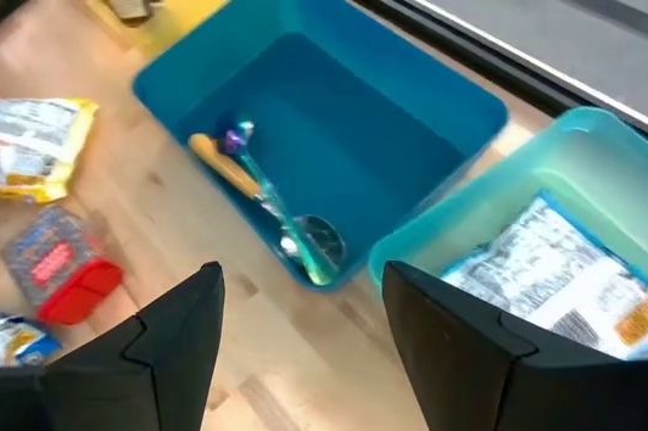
side offset from the gripper to the green bin @ (x=569, y=160): Right: 20.4 centimeters.
wrist cam up-down from the gripper axis to the snack bag @ (x=569, y=286): Down: 7.0 centimeters.
forward reach from the jaw tips to the snack bag @ (x=569, y=286): 11.8 centimeters.
